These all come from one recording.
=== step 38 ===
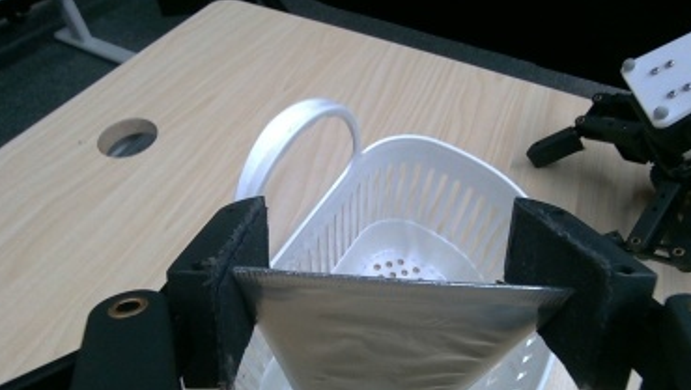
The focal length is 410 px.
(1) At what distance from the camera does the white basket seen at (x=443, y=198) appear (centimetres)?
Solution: 23.5 centimetres.
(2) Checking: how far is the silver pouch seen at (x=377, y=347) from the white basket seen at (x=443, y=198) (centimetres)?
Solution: About 16.9 centimetres, straight-line.
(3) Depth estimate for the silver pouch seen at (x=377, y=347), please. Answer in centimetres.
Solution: Approximately 7.6 centimetres.
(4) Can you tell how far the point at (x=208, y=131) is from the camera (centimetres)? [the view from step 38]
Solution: That's 36.0 centimetres.
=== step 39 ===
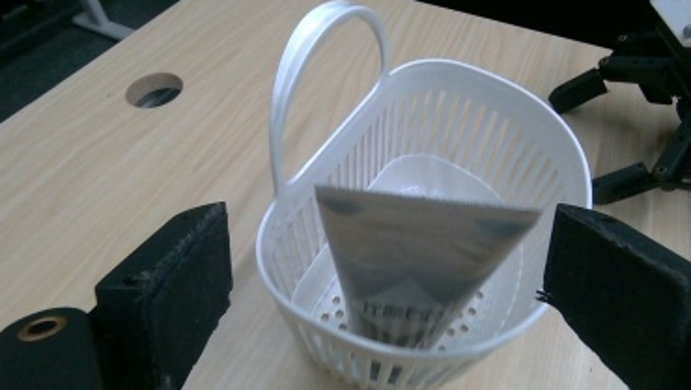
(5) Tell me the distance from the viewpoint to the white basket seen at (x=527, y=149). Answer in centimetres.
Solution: About 21.4 centimetres.
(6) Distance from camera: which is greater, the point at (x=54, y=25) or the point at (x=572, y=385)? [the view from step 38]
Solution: That would be the point at (x=54, y=25).
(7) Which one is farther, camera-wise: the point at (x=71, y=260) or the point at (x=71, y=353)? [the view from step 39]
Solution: The point at (x=71, y=260) is the more distant one.
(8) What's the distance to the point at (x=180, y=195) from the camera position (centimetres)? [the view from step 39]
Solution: Its depth is about 29.4 centimetres.
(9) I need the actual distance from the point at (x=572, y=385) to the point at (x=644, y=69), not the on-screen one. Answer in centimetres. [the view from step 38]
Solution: Roughly 19.0 centimetres.
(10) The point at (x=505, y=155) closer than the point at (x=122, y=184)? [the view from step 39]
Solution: yes
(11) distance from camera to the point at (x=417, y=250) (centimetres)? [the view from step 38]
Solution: 27.5 centimetres or so.
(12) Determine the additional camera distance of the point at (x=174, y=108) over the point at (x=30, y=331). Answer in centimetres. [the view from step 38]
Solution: The point at (x=174, y=108) is 12.9 centimetres farther back.
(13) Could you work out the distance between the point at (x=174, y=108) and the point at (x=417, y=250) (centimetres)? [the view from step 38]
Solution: They're about 26.0 centimetres apart.
